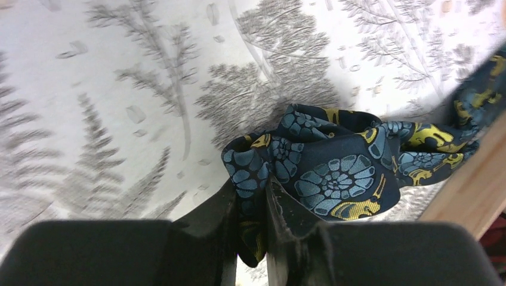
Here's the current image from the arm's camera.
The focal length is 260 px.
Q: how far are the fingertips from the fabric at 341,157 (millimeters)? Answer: 50 mm
